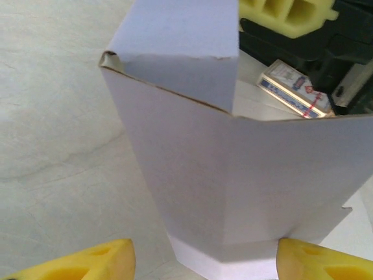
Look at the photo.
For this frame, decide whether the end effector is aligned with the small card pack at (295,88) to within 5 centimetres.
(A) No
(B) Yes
(A) No
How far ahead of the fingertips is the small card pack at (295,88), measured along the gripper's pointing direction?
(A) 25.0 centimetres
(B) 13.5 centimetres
(A) 25.0 centimetres
